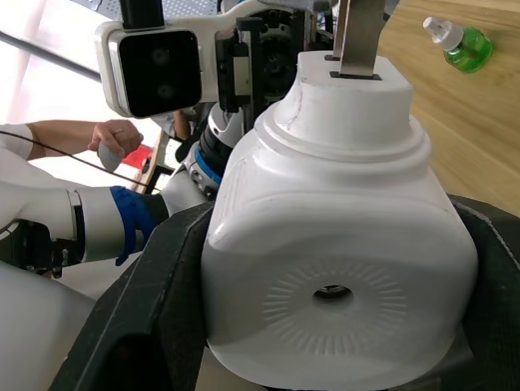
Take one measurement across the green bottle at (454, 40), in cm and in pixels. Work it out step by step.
Actual size ≈ 3.6 cm
Edges: (444, 53), (467, 27)
Size in the image = √((467 - 444)² + (53 - 27)²) = 35 px
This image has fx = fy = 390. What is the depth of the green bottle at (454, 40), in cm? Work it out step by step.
Depth = focal length × actual size / size in the image = 390 × 3.6 / 35 = 40.1 cm
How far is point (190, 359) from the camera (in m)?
0.071
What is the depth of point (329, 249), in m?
0.071
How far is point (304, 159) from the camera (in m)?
0.073
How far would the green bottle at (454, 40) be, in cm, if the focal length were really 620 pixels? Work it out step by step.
Depth = focal length × actual size / size in the image = 620 × 3.6 / 35 = 63.8 cm
